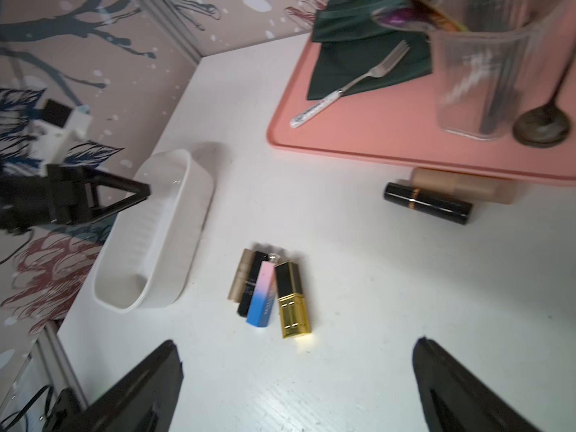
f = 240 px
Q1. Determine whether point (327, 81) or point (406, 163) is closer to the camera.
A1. point (406, 163)

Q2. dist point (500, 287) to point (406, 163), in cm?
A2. 13.7 cm

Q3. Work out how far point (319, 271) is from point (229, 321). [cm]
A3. 13.9 cm

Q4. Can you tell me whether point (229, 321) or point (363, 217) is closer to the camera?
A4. point (363, 217)

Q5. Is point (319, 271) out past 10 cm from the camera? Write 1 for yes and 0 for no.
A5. 1

